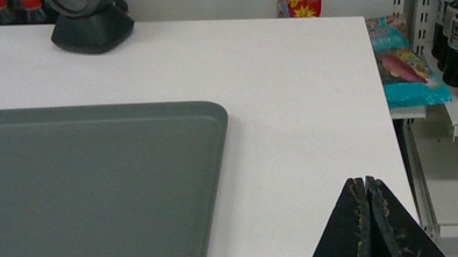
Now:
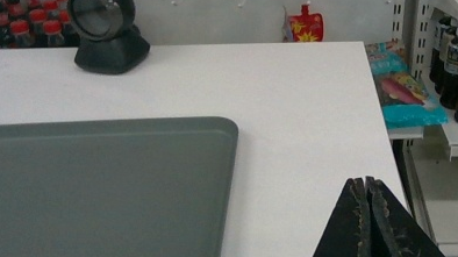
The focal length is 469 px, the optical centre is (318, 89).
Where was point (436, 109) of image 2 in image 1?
[439, 88]
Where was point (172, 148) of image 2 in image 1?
[156, 136]
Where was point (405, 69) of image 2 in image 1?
[406, 45]
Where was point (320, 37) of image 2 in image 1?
[317, 12]
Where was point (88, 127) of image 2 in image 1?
[64, 113]
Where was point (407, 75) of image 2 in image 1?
[409, 51]
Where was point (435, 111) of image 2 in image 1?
[438, 89]
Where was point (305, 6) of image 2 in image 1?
out of view
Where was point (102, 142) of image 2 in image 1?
[80, 130]
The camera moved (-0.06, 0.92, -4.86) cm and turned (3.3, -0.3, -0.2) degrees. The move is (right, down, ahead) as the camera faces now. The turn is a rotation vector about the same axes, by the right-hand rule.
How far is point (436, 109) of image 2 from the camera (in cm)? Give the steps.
Same point in image 1: (439, 88)
Lens distortion: small
With the camera's turn undone = (439, 88) rotated by (-3.3, 0.3, 0.2) degrees = (442, 115)
Disparity in x = 442 - 436 = 6 px, too small to triangulate
Depth: about 99.6 cm
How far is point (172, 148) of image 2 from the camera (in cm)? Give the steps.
Same point in image 1: (156, 136)
Lens distortion: small
With the camera's turn undone = (156, 136) rotated by (-3.3, 0.3, 0.2) degrees = (157, 163)
Disparity in x = 157 - 172 = -15 px
Pixels from centre = 157 - 318 = -161 px
Depth = (focal length * move right - pixels from centre * move ahead) / disparity = (469 * (-0.06) - (-161) * (-4.86)) / (-15) = (-28.14 - 782.46) / (-15) = -810.6 / (-15) = 54.0 cm
